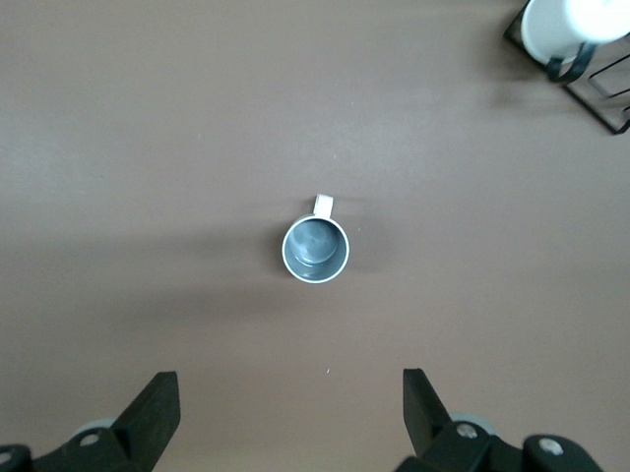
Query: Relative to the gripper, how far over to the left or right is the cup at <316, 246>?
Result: right 0.5 in
